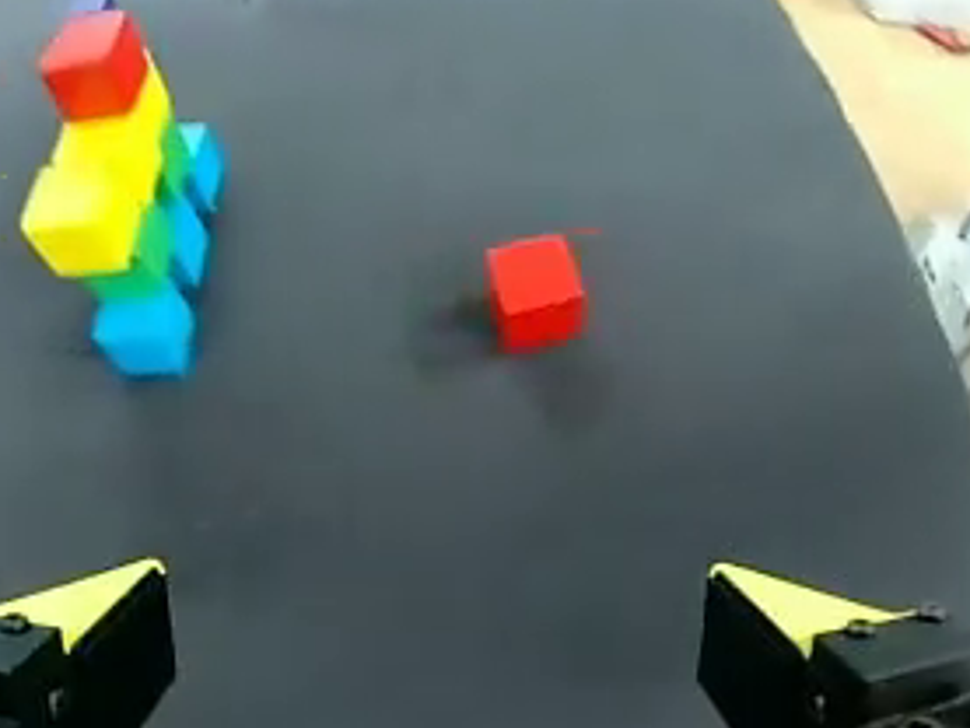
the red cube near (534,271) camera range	27.9 cm
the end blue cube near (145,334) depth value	27.9 cm
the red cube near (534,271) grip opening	3.5 cm
